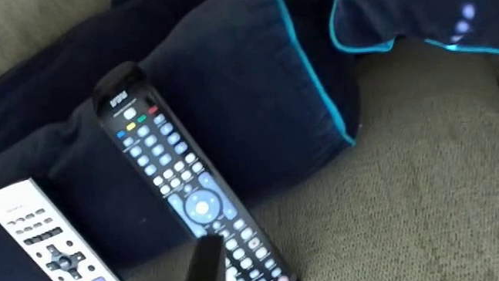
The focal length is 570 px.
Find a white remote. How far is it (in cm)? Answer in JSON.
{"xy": [58, 256], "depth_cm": 43.8}
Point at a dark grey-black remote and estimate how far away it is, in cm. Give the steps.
Location: (193, 187)
Endpoints: (168, 206), (216, 170)
Span in the image = sqrt((216 - 168)**2 + (206 - 170)**2) = 60 px
Actual span ~ 4.4 cm
Depth = focal length * actual span / span in the image = 570 * 4.4 / 60 = 41.8 cm
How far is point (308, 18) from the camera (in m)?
0.422
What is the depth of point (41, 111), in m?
0.571
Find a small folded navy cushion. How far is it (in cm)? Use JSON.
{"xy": [262, 109], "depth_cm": 41.0}
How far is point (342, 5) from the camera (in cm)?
39.3
